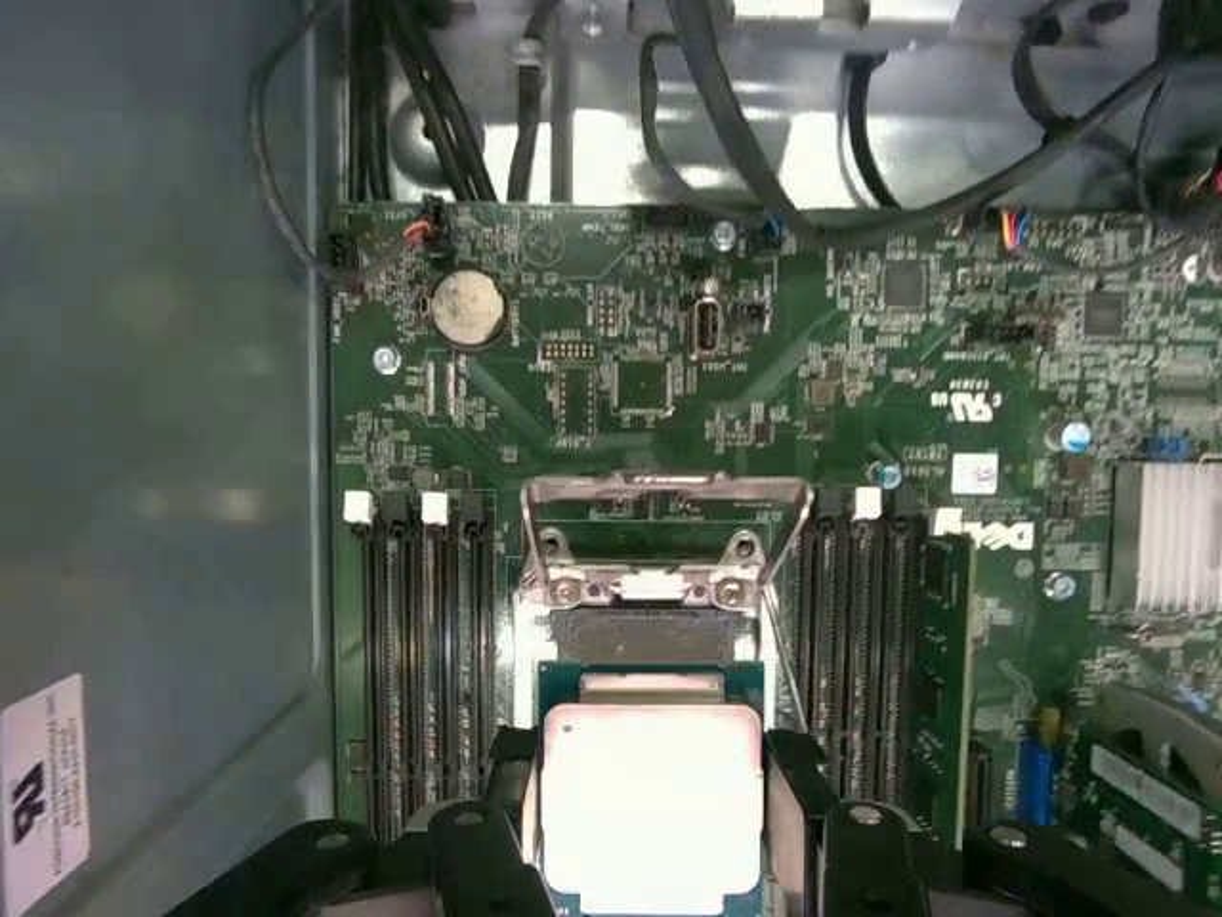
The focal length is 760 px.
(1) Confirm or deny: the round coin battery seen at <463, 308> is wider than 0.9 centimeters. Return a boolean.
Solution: true
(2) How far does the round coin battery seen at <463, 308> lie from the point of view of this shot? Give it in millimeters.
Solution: roughly 209 millimeters
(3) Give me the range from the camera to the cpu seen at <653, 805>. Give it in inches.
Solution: roughly 5.6 inches
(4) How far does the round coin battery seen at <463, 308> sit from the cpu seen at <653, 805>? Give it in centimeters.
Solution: roughly 13.6 centimeters
